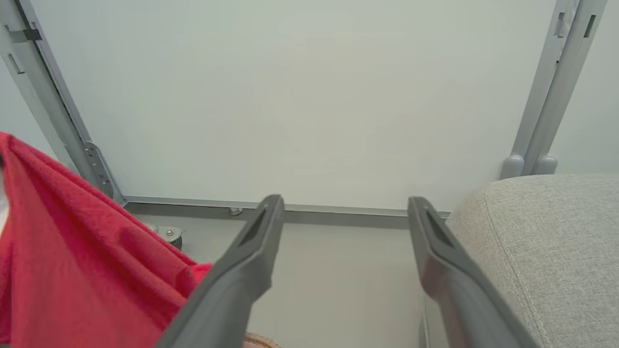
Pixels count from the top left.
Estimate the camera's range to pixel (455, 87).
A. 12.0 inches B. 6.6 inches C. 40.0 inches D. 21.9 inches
D.
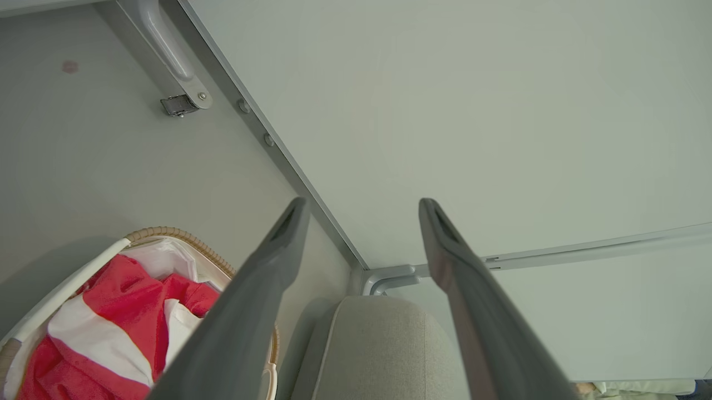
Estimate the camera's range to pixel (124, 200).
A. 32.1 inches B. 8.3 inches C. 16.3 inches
C.
